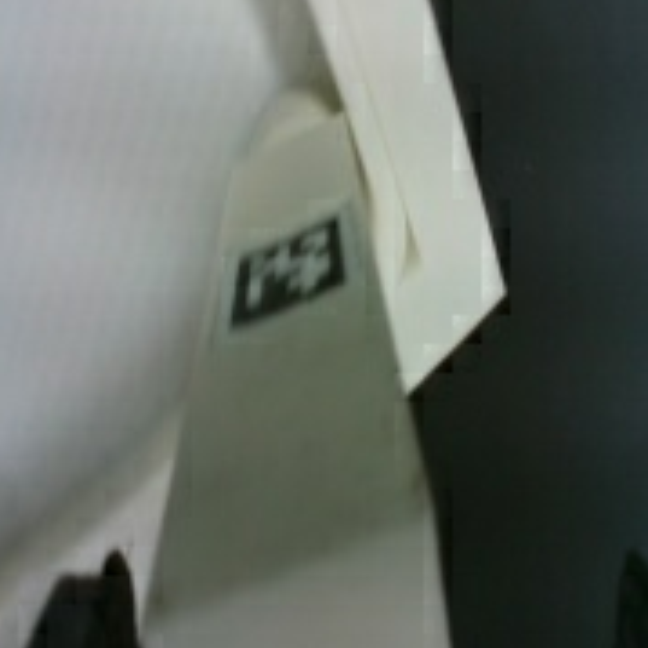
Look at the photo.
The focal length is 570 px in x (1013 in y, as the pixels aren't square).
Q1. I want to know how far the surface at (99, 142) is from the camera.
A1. 17.9 centimeters

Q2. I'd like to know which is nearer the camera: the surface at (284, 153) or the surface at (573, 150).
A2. the surface at (284, 153)

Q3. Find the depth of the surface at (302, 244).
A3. 11.1 centimeters

